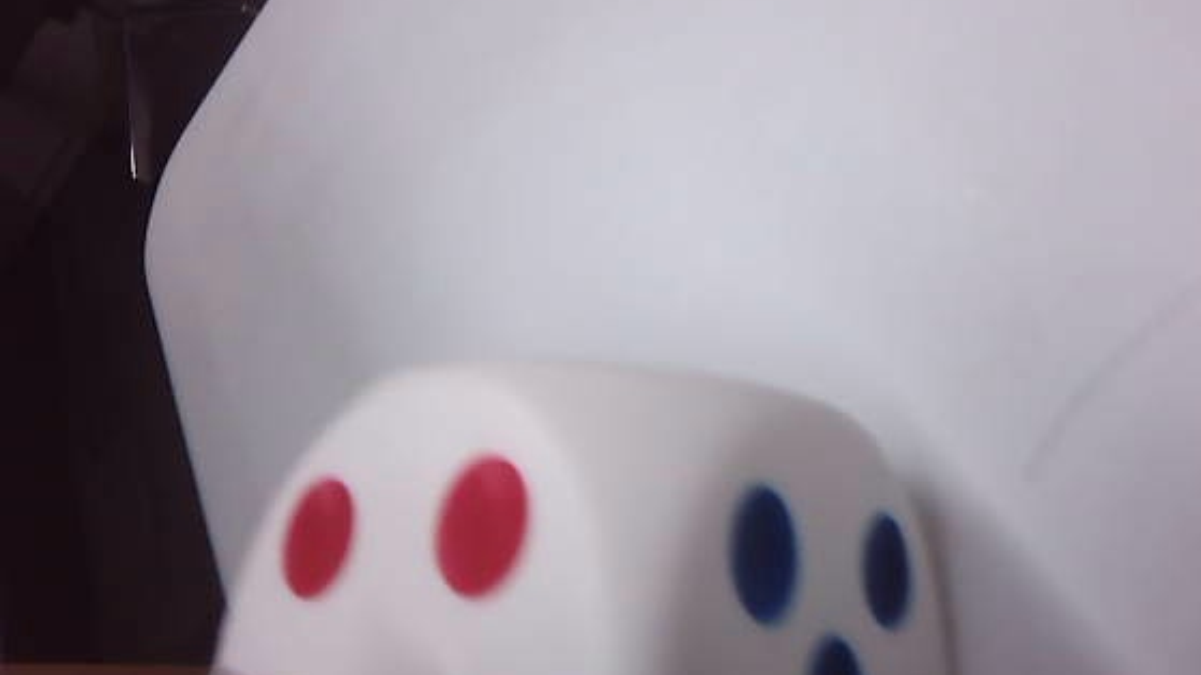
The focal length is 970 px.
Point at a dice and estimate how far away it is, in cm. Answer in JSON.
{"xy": [585, 605], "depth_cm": 10.5}
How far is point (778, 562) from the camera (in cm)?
12.1
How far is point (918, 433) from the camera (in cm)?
17.6
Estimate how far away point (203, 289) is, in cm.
36.0
